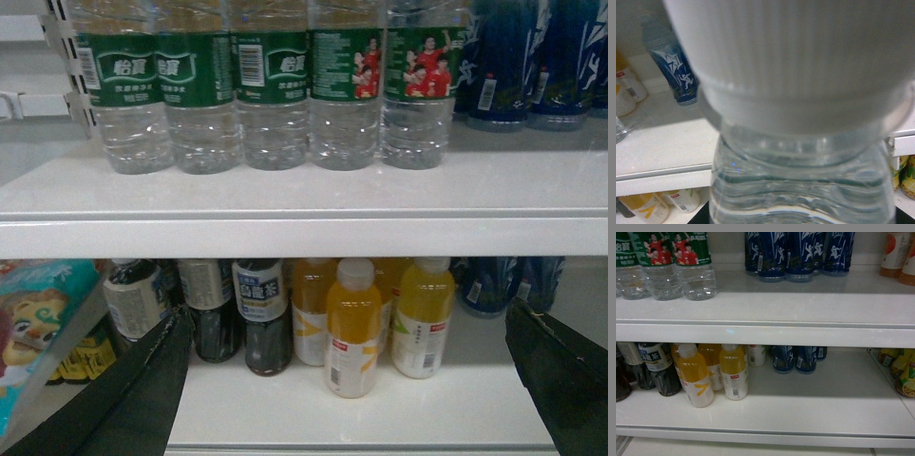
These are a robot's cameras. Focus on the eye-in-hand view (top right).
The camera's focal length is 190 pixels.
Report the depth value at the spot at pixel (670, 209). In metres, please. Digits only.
0.575
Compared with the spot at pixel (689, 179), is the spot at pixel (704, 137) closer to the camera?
no
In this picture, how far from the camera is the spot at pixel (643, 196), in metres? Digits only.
0.490
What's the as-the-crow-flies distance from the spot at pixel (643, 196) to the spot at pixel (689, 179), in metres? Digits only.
0.295
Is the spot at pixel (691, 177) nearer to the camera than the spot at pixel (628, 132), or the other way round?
spot at pixel (691, 177)
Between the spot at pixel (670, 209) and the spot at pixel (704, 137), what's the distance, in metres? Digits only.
0.373
